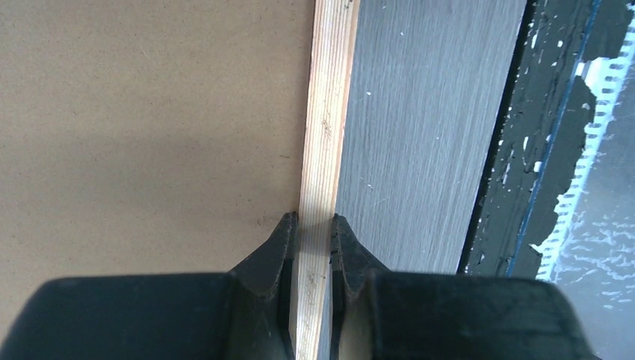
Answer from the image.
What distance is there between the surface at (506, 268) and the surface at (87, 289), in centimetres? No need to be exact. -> approximately 42 cm
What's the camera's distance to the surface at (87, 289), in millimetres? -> approximately 33 mm
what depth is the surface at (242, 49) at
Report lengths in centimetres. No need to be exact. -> approximately 21 cm
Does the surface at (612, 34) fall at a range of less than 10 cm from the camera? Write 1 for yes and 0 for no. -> 0
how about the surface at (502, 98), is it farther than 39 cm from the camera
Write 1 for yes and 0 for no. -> 0
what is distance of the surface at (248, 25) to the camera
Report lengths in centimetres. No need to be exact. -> approximately 21 cm
